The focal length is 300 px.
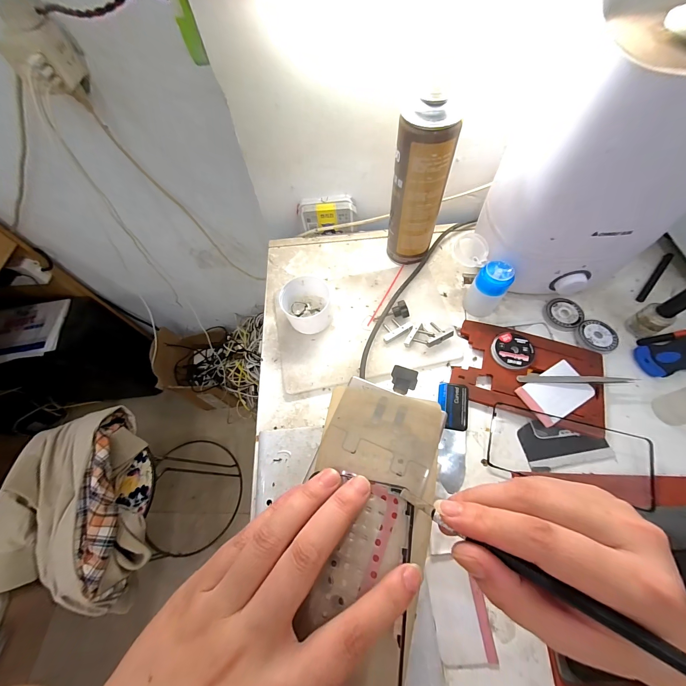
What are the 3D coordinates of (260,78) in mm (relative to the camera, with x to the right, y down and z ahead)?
(-94, -301, 338)

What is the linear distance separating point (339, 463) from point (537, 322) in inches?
13.90

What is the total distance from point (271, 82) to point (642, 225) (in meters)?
0.43

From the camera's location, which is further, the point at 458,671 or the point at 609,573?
the point at 458,671

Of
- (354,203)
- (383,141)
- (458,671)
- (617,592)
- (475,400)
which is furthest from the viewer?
(354,203)

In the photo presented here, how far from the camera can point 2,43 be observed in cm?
37.4

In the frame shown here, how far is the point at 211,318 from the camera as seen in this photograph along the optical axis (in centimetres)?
109.0

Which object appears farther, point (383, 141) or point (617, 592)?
point (383, 141)

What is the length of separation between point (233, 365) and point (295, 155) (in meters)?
0.68

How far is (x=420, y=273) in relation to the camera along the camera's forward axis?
447 mm

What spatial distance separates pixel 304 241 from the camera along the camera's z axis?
499 millimetres

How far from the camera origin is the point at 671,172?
262mm

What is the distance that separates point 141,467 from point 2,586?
11.15 inches

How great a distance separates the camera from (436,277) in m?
0.45

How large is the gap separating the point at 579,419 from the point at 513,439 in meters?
0.08

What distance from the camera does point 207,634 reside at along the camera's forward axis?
0.14 m

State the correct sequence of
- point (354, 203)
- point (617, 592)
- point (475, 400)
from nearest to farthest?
point (617, 592) → point (475, 400) → point (354, 203)

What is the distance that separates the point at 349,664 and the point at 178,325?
43.17 inches

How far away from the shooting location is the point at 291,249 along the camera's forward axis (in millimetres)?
494

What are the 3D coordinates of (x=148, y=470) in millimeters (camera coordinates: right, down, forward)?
(-438, 287, 670)

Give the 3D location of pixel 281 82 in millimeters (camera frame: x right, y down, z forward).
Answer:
(-72, -301, 344)

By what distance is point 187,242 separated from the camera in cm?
77.2

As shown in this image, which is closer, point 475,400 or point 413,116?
point 413,116
